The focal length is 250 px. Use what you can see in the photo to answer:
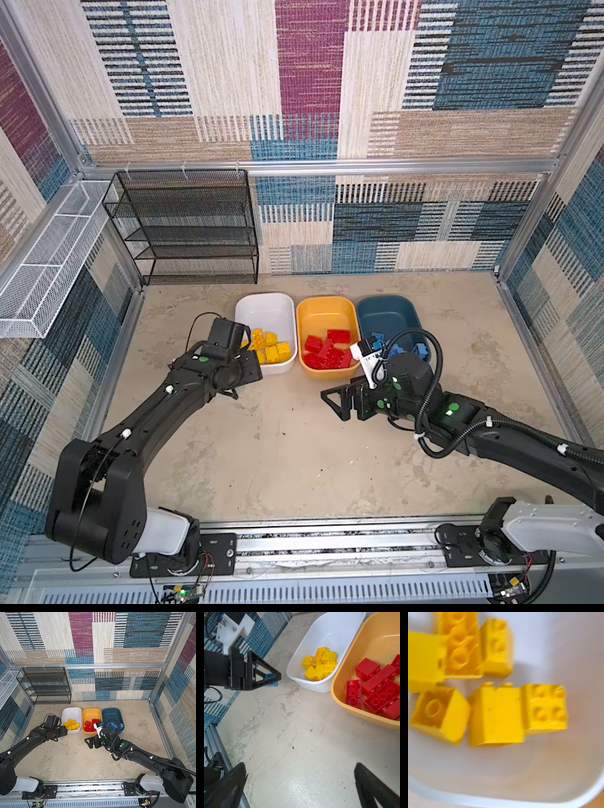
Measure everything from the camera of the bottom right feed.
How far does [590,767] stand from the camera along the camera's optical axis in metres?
0.192

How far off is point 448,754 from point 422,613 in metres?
0.111

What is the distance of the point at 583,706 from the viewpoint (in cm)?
21.6

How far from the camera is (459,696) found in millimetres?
182

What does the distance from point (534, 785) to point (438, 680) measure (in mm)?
112

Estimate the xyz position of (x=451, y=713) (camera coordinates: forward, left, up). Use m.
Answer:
(0.177, 0.039, -0.002)

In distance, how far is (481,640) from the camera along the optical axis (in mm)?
204

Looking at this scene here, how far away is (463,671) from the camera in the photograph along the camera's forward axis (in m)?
0.195

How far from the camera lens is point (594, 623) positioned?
0.226 metres

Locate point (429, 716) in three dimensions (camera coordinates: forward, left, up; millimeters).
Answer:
(179, 56, -4)

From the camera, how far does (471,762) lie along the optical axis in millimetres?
201

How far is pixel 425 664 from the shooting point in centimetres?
16.9

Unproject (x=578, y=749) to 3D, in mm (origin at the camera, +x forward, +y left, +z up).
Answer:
(206, -50, -29)

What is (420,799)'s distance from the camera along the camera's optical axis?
0.178 metres
